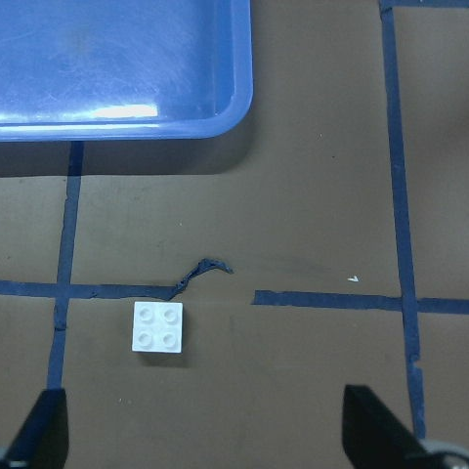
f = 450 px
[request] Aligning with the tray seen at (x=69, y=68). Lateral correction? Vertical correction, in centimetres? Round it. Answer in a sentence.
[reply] To center the tray seen at (x=69, y=68) on the tool axis, the gripper moves 9 cm to the left and 17 cm up.
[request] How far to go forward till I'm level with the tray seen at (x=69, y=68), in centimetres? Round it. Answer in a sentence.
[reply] The gripper's remaining advance to be level with the tray seen at (x=69, y=68) is 22 cm.
